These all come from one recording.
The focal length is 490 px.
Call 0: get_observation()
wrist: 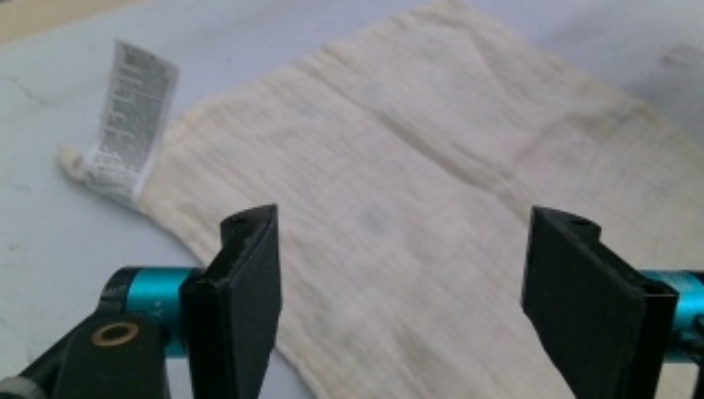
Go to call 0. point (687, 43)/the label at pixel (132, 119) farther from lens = point (687, 43)
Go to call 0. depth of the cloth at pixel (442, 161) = 28 cm
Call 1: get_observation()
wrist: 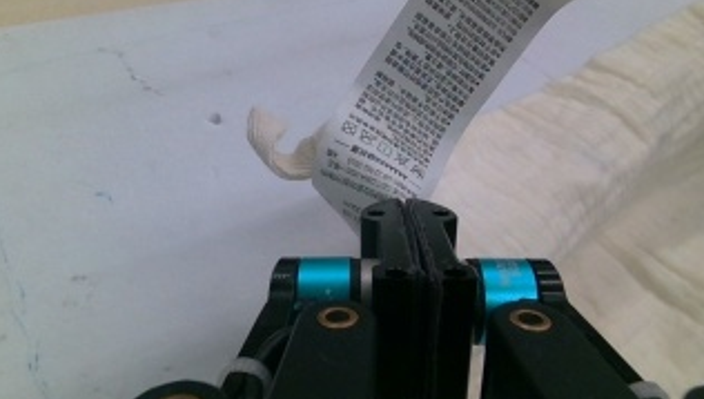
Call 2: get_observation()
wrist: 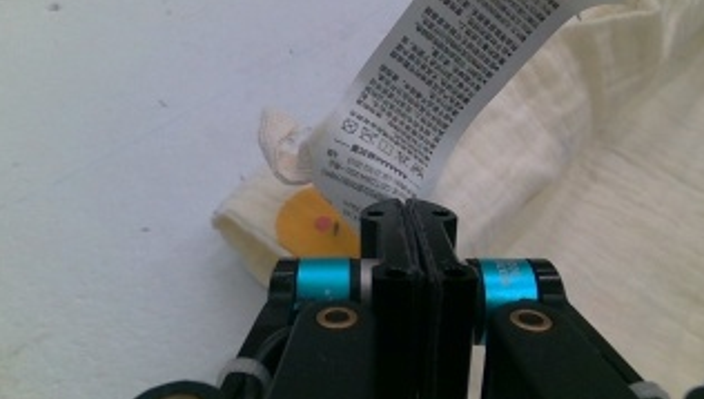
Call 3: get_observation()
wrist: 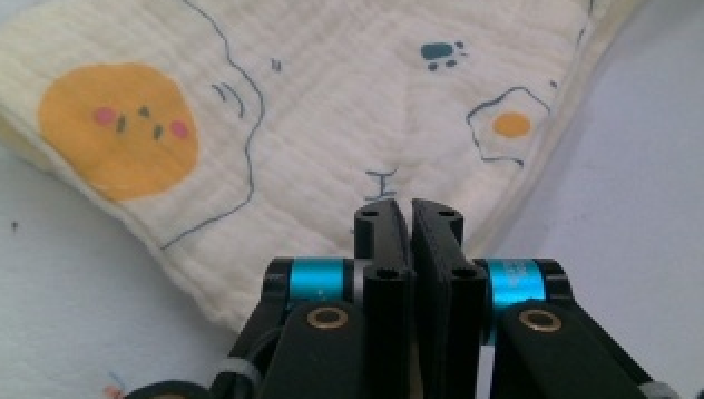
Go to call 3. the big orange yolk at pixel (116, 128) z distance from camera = 12 cm
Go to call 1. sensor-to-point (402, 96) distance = 14 cm
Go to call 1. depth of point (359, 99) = 14 cm
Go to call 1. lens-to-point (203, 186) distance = 19 cm
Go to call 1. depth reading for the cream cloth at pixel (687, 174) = 24 cm
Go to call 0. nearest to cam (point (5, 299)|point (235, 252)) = point (235, 252)
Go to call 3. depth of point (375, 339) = 8 cm
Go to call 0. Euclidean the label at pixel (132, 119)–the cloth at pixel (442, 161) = 17 cm
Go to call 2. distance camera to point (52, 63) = 22 cm
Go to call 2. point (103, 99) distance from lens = 21 cm
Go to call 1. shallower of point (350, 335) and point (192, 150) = point (350, 335)
